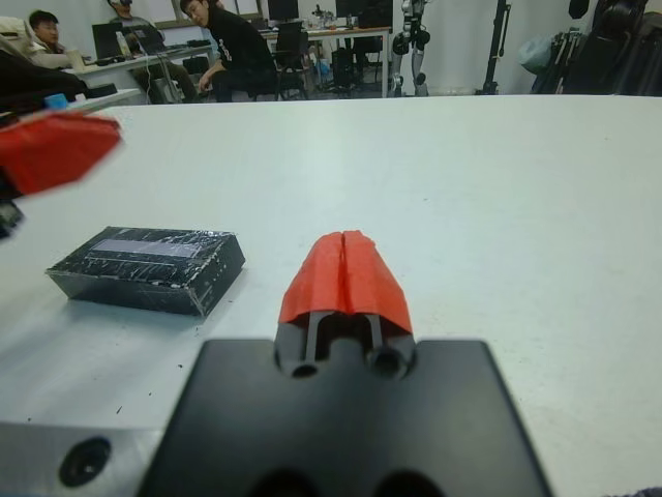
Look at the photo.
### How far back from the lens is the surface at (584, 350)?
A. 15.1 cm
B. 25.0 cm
A.

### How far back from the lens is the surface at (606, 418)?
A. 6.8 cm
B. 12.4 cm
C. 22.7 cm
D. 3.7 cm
B.

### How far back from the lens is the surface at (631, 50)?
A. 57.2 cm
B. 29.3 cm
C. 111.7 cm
C.

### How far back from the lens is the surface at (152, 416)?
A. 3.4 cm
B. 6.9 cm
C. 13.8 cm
C.

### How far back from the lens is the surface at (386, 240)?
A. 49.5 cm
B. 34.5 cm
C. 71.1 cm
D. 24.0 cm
D.

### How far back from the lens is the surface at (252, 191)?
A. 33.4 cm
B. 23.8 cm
A.

